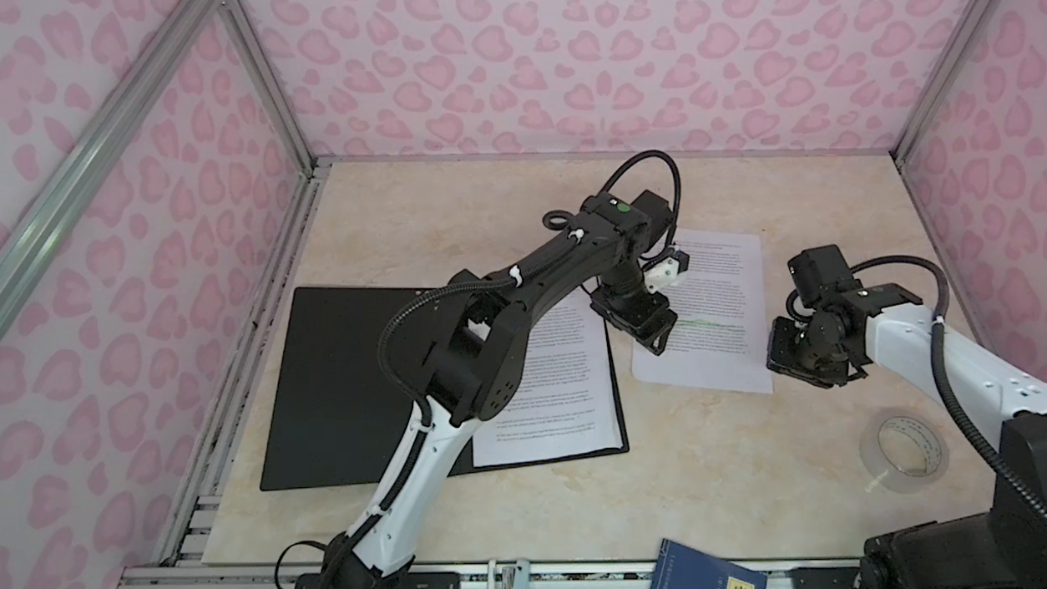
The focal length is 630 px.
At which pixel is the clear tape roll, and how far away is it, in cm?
(891, 459), 82.2 cm
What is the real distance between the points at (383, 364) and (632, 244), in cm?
32.3
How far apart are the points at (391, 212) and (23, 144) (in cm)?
56.6
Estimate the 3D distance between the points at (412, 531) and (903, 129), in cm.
111.1
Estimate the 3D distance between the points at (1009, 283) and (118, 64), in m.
1.318
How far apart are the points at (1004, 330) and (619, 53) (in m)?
0.778
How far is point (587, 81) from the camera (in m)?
1.138
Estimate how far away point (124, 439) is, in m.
0.785
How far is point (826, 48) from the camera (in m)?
1.087
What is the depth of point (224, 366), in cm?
99.5
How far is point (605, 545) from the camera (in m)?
0.795
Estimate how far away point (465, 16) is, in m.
1.034
